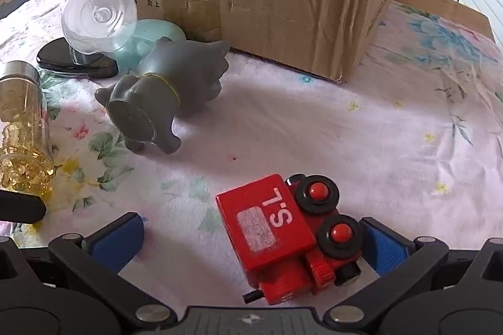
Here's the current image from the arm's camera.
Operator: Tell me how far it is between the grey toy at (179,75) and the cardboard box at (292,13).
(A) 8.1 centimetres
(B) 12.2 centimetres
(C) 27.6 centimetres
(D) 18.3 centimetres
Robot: (A) 8.1 centimetres
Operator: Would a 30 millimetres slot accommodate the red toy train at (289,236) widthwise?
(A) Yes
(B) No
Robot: (B) No
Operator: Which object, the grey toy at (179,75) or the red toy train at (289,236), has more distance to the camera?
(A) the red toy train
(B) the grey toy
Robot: (B) the grey toy
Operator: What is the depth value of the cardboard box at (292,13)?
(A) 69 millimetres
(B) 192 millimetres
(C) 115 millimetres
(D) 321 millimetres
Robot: (B) 192 millimetres
